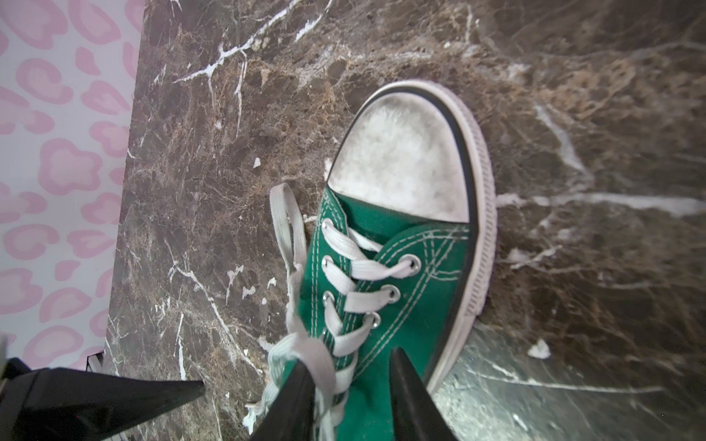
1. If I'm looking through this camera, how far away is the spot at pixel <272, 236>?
around 0.211 meters
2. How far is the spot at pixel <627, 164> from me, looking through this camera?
around 0.097 meters
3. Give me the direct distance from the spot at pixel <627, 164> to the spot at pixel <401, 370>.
around 0.115 meters
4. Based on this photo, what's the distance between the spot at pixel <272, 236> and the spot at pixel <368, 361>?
around 0.127 meters
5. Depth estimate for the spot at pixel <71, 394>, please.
around 0.132 meters
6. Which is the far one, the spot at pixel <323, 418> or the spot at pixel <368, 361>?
the spot at pixel <368, 361>
